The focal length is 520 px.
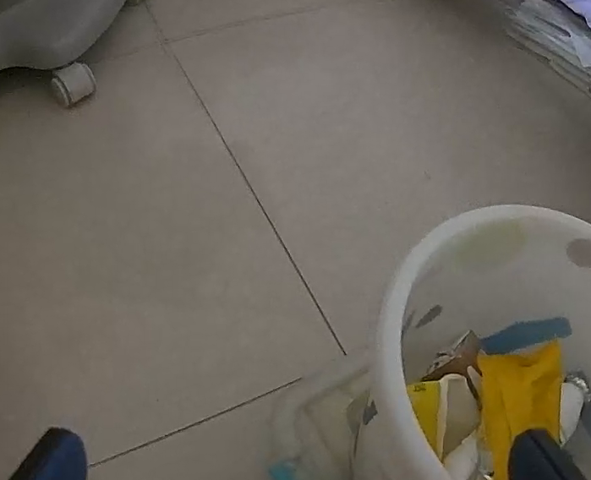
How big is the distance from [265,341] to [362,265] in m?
0.145

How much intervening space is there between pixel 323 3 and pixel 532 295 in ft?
2.516

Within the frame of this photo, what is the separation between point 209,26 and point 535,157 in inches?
22.33

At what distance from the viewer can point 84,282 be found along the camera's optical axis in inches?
21.32

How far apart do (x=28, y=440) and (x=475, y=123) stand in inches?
28.65

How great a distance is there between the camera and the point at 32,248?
55.8cm

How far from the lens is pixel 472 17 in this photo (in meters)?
0.937

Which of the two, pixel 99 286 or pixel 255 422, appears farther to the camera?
pixel 99 286

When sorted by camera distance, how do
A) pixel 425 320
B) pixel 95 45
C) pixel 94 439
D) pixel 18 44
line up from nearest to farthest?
pixel 425 320
pixel 94 439
pixel 18 44
pixel 95 45

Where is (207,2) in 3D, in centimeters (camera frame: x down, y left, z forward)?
(-43.6, 15.8, 87.0)

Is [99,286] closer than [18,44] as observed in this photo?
Yes

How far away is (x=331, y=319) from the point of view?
0.546 metres

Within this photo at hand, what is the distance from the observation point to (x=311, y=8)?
34.81 inches

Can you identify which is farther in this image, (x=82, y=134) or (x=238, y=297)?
(x=82, y=134)

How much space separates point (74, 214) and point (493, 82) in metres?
0.688

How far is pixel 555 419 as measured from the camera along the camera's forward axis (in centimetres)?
26.0

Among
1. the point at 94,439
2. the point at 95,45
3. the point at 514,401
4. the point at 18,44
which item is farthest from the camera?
the point at 95,45

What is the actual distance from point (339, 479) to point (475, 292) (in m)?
0.159

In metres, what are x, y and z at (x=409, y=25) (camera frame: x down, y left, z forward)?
(-0.396, -0.206, 0.883)

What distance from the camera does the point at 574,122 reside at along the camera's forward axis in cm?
79.4

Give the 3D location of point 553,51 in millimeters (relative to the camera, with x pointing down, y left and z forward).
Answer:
(-362, -474, 840)

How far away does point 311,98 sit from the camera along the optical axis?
738mm

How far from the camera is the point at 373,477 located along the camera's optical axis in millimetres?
282
